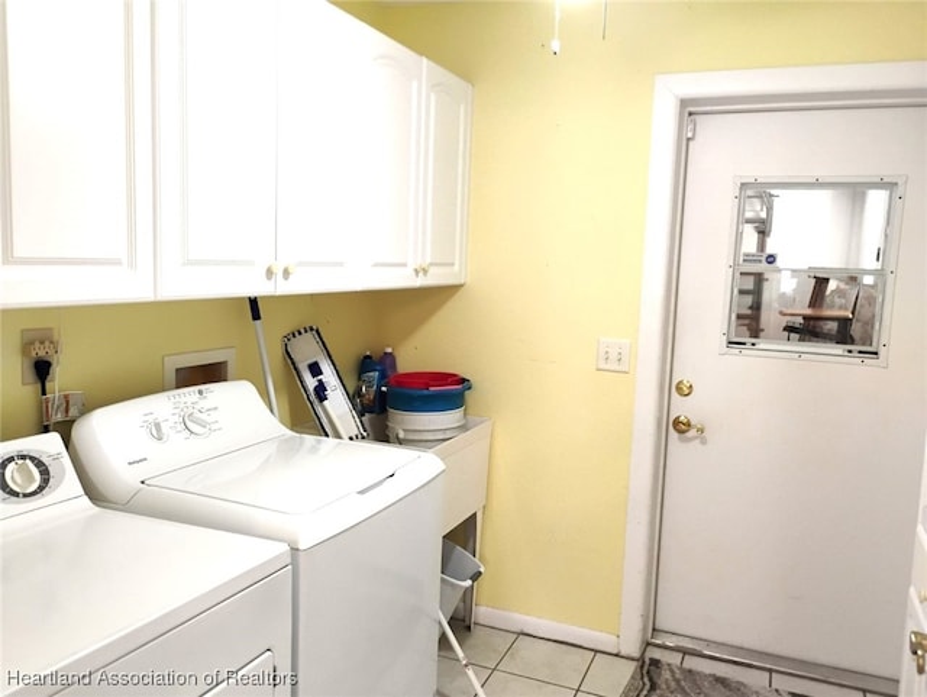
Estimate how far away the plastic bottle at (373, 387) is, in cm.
276.6
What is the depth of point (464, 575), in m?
2.547
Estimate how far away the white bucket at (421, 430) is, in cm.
257.2
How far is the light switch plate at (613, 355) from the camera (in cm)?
262.1
